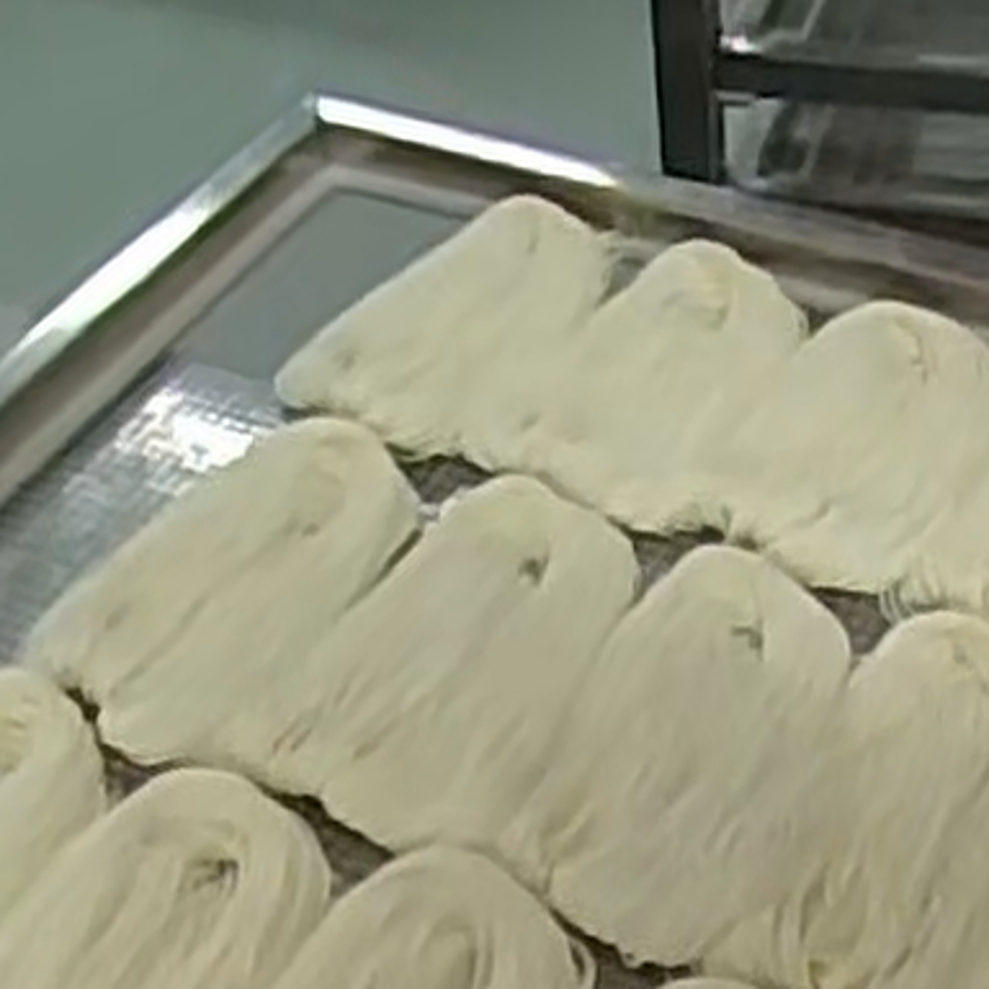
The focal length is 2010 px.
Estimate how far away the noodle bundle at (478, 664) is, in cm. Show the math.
Endpoints: (549, 488), (361, 835)
True size: about 12.3 cm
Size in the image = sqrt((549 - 361)^2 + (835 - 488)^2) = 395 px
Depth = focal length * true size / size in the image = 2010 * 12.3 / 395 = 62.6 cm
